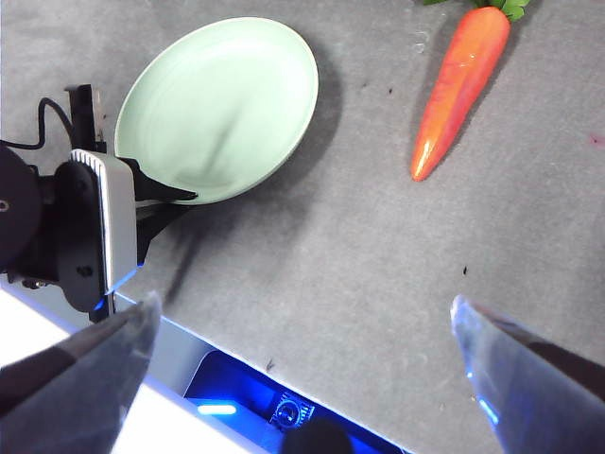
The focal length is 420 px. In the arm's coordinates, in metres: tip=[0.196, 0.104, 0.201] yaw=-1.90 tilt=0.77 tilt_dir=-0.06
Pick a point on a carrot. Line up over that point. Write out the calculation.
Carrot: pixel (459, 86)
Going straight down, the gripper lands at: (374, 355)
Gap right in the picture ~ 0.077 m
Gap up in the picture ~ 0.189 m
Picture right, in the arm's axes = (cos(yaw), sin(yaw)) = (cos(-1.90), sin(-1.90)) = (-0.323, -0.946)
Picture up, in the arm's axes = (-sin(yaw), cos(yaw)) = (0.946, -0.323)
Move = gap right * picture right + gap up * picture up = 0.077 * (-0.323, -0.946) + 0.189 * (0.946, -0.323) = (0.154, -0.134) m
Goal = tip + move = (0.196, 0.104) + (0.154, -0.134) = (0.350, -0.030) m
Length of the move = sqrt(0.154**2 + (-0.134)**2) = 0.204 m
Lined up before moving (within 0.02 m)? 0.204 >= 0.02, so no
